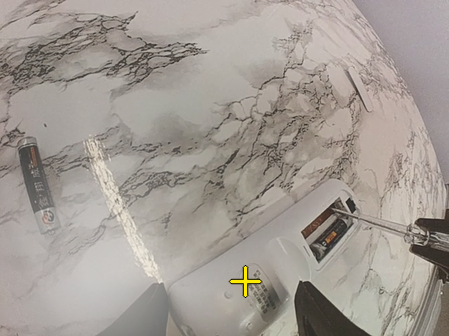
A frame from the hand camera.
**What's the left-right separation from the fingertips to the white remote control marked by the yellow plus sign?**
0.006 metres right

